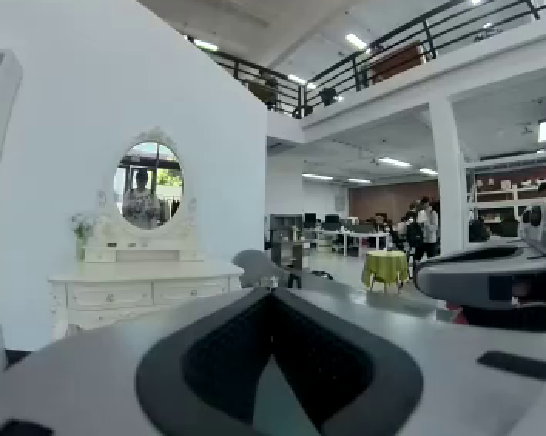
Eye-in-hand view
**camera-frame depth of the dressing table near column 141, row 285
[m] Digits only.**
1.11

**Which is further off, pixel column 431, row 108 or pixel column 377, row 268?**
pixel column 377, row 268

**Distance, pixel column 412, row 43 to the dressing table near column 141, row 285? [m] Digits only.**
4.47

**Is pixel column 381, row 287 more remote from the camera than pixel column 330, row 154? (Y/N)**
N

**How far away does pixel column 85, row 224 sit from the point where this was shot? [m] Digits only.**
1.19

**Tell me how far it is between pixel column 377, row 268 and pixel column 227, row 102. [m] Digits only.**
3.47

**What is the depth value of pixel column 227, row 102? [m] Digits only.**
1.81

